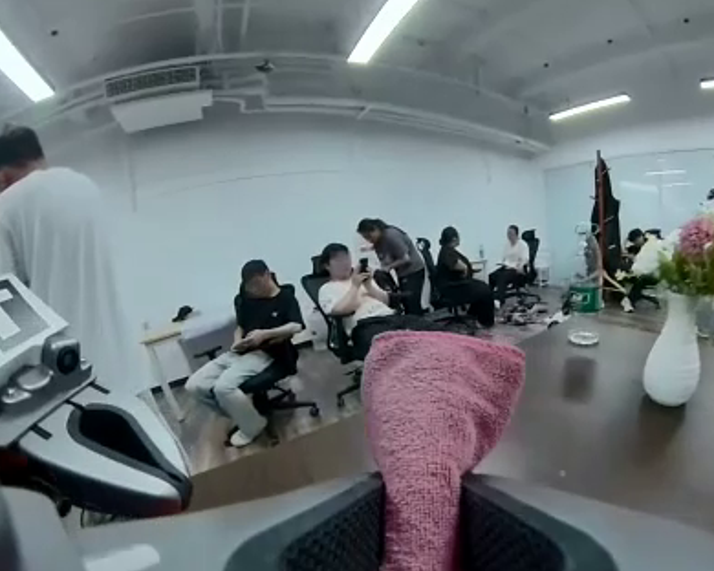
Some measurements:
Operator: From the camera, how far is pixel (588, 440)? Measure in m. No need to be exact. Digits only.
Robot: 0.3
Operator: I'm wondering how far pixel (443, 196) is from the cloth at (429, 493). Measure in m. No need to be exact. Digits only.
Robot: 4.1
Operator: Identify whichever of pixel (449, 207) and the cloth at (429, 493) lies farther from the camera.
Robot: pixel (449, 207)
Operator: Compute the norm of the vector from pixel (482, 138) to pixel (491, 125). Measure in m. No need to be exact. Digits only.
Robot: 0.3
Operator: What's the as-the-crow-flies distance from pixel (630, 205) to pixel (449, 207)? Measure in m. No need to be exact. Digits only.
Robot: 2.9
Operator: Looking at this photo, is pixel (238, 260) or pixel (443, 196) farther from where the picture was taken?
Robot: pixel (443, 196)
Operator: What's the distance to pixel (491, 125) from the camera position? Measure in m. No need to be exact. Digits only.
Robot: 3.6
